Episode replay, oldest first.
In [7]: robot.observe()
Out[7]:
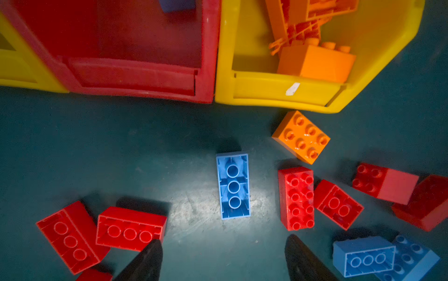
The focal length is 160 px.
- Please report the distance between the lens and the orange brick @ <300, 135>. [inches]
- 6.5 in
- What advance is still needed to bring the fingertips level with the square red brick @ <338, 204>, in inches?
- 2.8 in
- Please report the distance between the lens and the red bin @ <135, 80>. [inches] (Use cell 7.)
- 4.9 in
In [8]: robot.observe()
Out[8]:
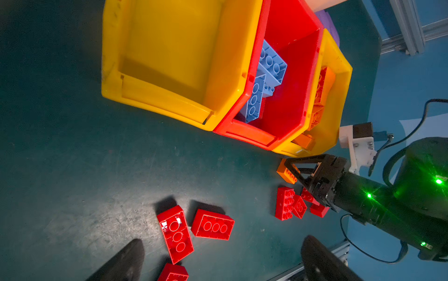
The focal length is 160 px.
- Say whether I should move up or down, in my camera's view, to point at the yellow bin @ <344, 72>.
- up
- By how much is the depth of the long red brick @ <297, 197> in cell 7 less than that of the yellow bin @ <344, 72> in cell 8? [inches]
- 4.7 in
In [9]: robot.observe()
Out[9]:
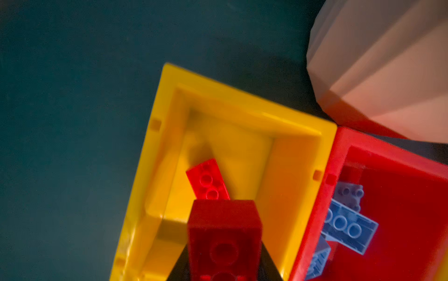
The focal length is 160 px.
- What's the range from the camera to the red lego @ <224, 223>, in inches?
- 2.5 in
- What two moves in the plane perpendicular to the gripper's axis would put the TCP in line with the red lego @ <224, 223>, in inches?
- 0.1 in right / 1.4 in up
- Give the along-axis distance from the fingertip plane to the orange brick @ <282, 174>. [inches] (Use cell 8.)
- 8.4 in
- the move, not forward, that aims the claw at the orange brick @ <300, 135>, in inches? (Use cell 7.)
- 3.4 in right / 1.0 in up
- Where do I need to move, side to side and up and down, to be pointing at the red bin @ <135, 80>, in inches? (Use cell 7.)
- 2.6 in left / 3.1 in up
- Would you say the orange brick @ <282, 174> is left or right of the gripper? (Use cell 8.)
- right
